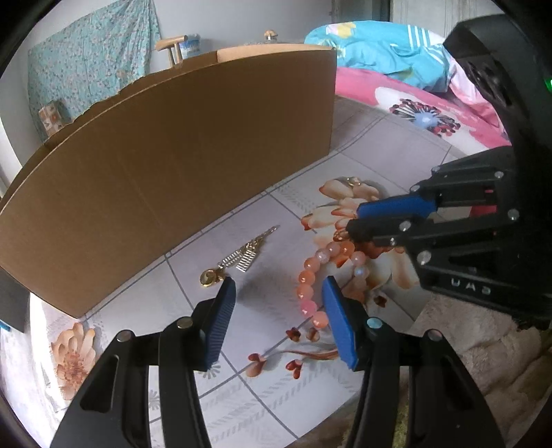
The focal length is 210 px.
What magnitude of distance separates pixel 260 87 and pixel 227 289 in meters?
0.119

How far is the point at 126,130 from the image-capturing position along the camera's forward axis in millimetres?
74

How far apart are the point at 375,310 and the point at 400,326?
0.80 inches

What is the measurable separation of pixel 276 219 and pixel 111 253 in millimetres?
124

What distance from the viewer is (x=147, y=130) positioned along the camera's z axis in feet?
0.270

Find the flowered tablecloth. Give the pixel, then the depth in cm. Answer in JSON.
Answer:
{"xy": [262, 214], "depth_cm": 16.4}

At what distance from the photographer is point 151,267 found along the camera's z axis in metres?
0.140

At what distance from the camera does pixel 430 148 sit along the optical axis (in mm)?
188

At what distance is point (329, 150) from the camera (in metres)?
0.203

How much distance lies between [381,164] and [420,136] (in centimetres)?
8.7

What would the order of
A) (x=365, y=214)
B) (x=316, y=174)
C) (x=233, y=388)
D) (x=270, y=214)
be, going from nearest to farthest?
(x=233, y=388)
(x=365, y=214)
(x=270, y=214)
(x=316, y=174)

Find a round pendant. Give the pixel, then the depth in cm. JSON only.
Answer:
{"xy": [238, 260], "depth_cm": 14.1}

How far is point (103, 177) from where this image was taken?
0.262ft

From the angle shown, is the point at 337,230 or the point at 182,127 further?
the point at 337,230

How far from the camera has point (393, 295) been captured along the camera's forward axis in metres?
0.117

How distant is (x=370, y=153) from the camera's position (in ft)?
0.664

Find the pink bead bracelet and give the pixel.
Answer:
(312, 276)

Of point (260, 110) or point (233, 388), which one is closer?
point (233, 388)

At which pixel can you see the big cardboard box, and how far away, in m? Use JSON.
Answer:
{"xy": [173, 165], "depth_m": 0.108}

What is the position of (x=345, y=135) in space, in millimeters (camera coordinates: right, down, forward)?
(83, -114, 225)

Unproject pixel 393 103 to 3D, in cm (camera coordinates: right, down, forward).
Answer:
(19.2, -21.2, 26.3)
